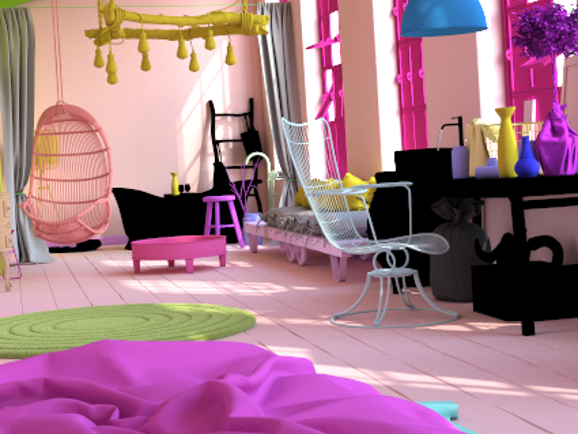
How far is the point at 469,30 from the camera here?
24.6 ft

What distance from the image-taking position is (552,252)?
7.20 m

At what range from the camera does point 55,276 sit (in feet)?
36.6

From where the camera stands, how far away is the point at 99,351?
3.50m

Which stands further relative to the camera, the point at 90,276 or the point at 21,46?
the point at 21,46

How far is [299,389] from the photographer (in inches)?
128

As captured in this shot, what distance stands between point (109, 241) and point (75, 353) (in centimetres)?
1166

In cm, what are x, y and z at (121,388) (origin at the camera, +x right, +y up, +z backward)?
(-46, -47, -330)

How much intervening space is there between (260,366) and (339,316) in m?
4.23

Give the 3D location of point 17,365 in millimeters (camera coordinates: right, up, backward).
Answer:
(-778, -424, -3424)

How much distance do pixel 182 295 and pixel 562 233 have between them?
9.77 feet

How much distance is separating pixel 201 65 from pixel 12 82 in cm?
308

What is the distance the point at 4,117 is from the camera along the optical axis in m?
12.8

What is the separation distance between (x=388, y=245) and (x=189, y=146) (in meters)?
8.14

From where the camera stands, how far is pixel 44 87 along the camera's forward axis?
14793mm

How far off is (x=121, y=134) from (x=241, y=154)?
61.1 inches

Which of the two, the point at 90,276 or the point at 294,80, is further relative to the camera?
the point at 294,80

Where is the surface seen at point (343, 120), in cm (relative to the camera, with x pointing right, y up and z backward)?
(56, 101, -1263)

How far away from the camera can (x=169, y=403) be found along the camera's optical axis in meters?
2.89

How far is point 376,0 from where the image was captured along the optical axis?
1070 centimetres
